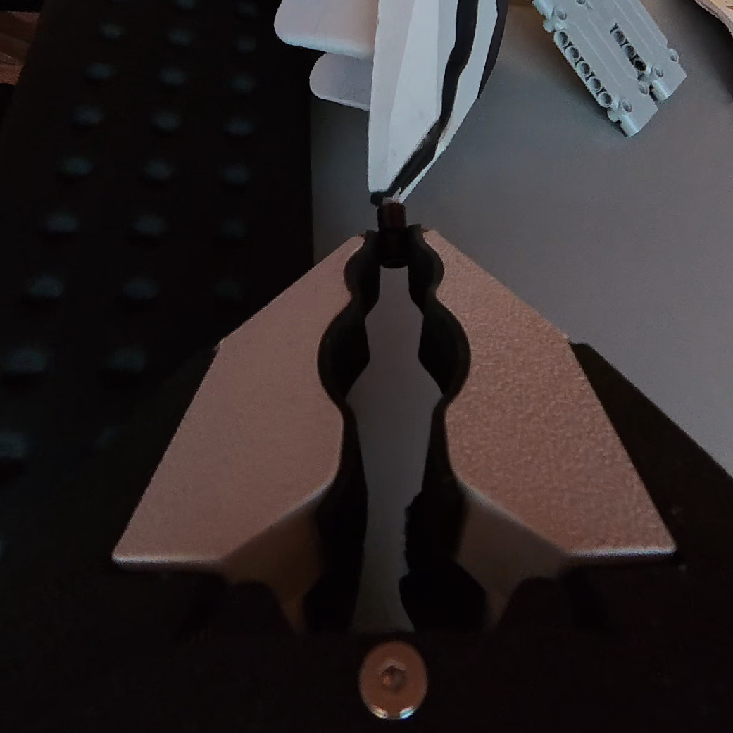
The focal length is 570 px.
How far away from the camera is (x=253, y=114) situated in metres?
0.19

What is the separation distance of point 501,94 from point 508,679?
24.0 centimetres

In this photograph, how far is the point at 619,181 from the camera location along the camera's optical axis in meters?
0.22

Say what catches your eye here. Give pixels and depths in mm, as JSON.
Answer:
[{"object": "grey table", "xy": [678, 341], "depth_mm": 196}, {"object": "small black peg", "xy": [391, 222], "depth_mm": 141}, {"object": "black bumpy mat", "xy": [136, 165], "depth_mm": 175}, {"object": "grey brick build", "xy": [601, 41], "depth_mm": 222}]

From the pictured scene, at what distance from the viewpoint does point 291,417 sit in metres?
0.09

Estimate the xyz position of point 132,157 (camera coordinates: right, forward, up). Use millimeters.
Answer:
(-74, 176, 67)

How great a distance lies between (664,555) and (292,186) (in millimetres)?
152

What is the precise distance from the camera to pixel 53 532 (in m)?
0.07

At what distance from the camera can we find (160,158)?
0.18m

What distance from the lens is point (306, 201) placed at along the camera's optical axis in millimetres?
184

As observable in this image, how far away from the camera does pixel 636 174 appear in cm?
22.5

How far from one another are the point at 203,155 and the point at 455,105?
3.25 inches

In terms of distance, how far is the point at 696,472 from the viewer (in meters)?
0.07

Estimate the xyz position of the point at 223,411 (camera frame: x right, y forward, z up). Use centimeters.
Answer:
(-2.1, 8.6, -0.6)
